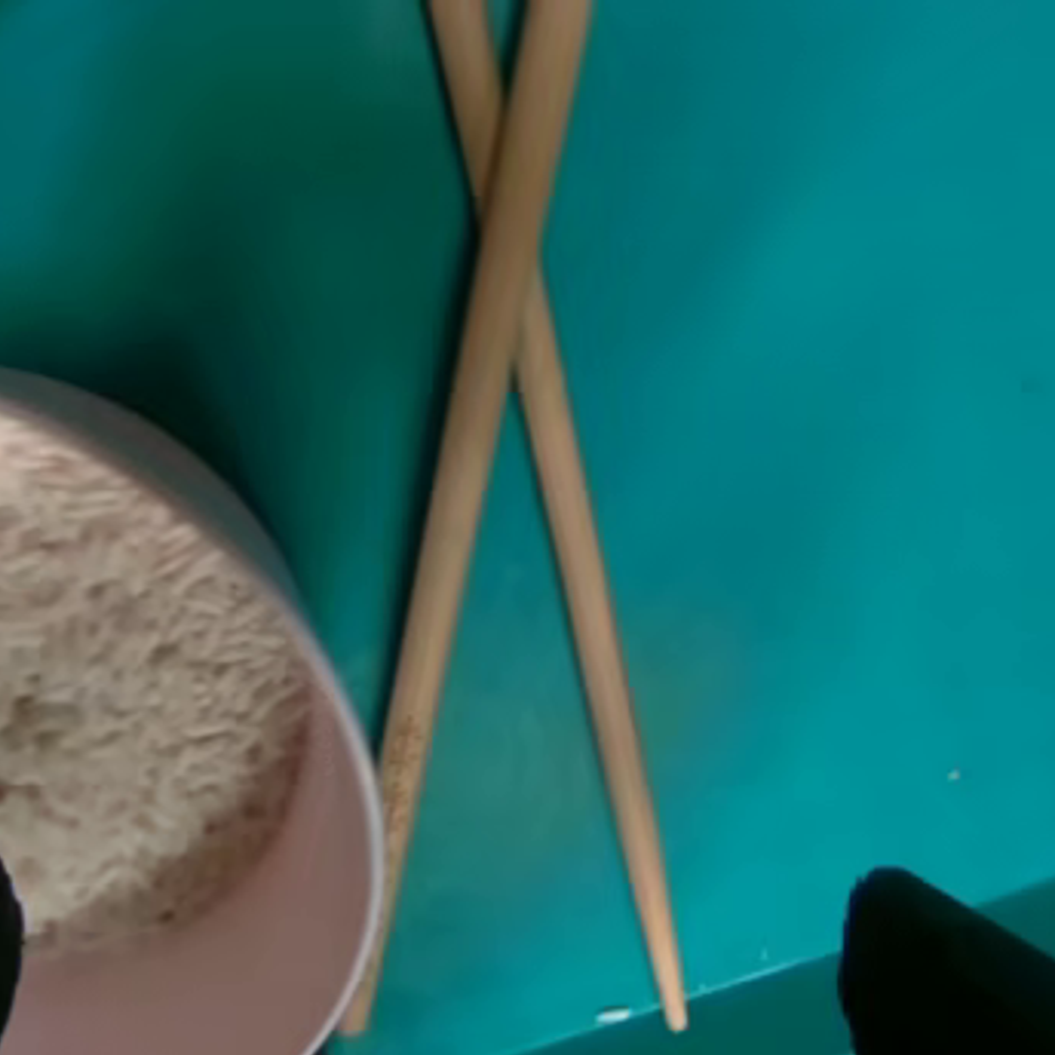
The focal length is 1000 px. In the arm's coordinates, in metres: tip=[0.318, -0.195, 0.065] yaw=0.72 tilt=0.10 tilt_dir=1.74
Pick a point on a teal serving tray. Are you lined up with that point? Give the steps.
Teal serving tray: at (924, 403)
Where the gripper would land: (408, 625)
Offset right in the picture ~ 0.078 m
Offset up in the picture ~ 0.034 m
Picture right, in the arm's axes = (cos(yaw), sin(yaw)) = (cos(0.72), sin(0.72)) = (0.752, 0.659)
Picture up, in the arm's axes = (-sin(yaw), cos(yaw)) = (-0.659, 0.752)
Move = offset right * picture right + offset up * picture up = 0.078 * (0.752, 0.659) + 0.034 * (-0.659, 0.752) = (0.036, 0.077) m
Goal = tip + move = (0.318, -0.195) + (0.036, 0.077) = (0.354, -0.118) m
Length of the move = sqrt(0.036**2 + 0.077**2) = 0.085 m
Lined up (within 0.02 m)? 0.085 >= 0.02, so no
